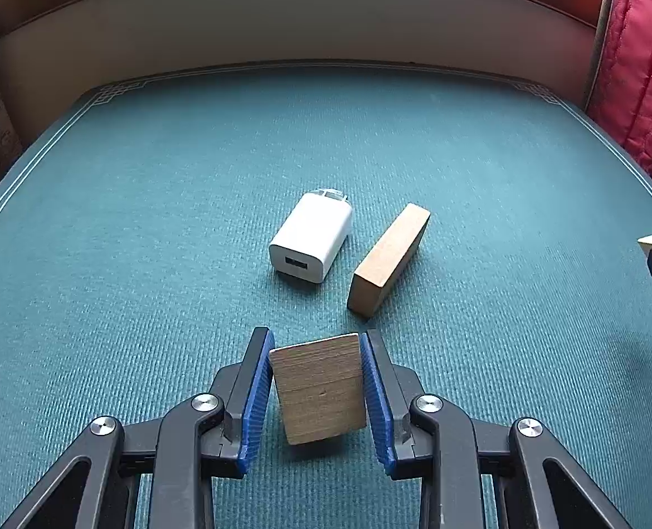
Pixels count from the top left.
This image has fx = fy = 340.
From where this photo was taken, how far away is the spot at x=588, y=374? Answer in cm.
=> 13.7 centimetres
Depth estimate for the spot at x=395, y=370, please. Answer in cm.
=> 9.8 centimetres
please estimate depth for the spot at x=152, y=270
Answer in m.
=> 0.175 metres
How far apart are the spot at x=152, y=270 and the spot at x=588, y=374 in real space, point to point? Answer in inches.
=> 9.8 inches
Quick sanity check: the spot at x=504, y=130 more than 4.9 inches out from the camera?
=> yes
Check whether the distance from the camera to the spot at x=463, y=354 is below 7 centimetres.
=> no
